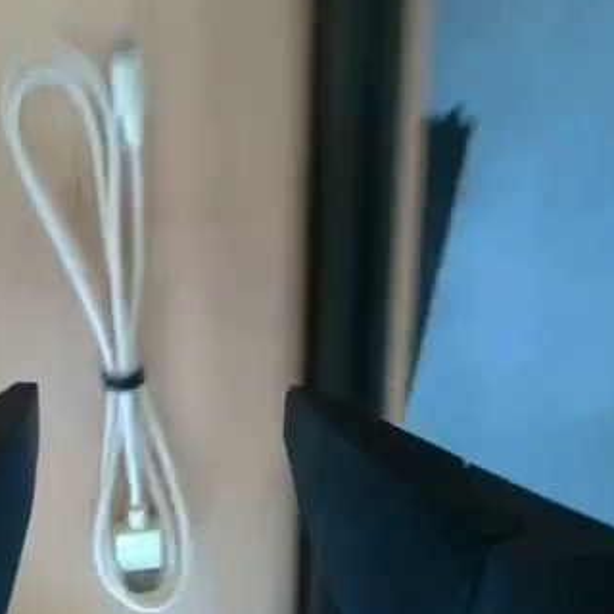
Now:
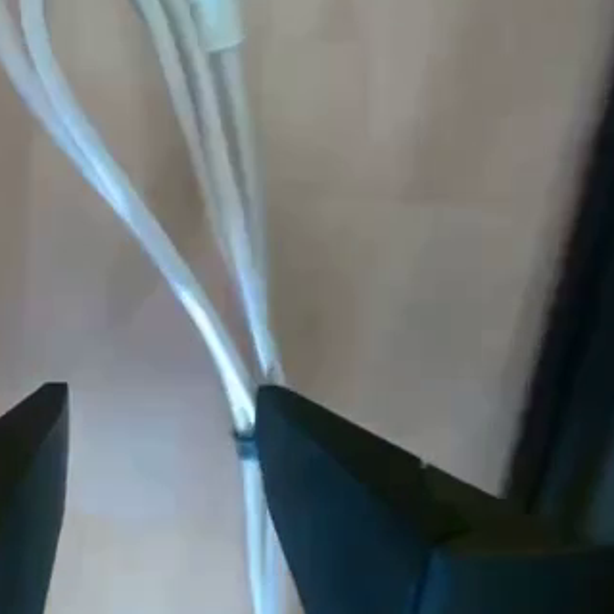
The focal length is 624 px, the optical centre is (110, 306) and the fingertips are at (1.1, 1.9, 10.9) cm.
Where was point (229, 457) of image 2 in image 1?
[96, 389]
